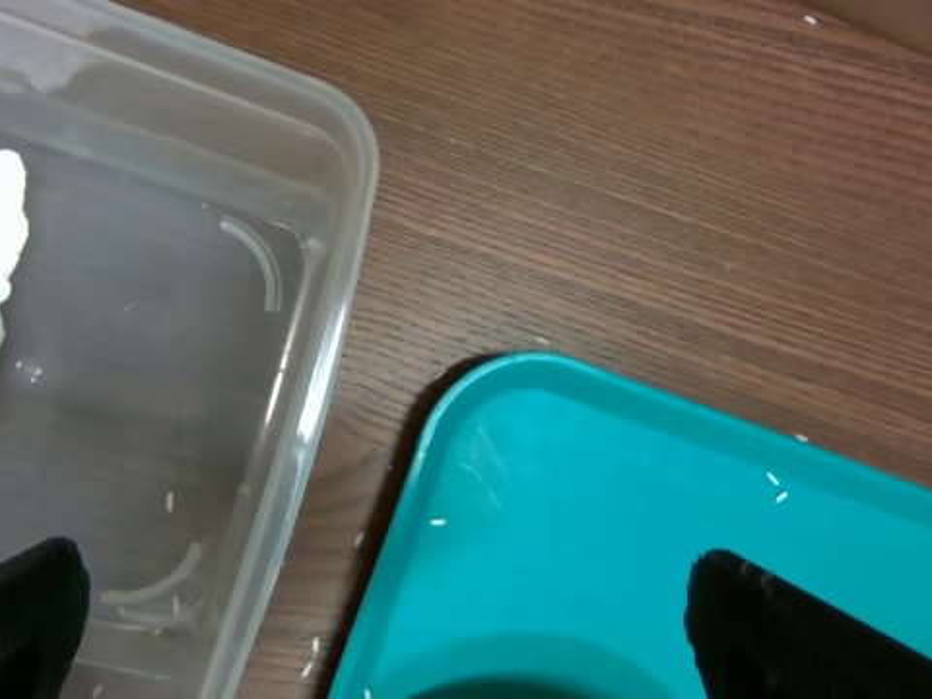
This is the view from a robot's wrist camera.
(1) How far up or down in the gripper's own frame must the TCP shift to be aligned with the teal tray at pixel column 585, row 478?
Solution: 0.090 m down
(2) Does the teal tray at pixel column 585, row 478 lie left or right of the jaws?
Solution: right
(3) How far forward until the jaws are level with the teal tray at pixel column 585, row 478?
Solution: 0.141 m
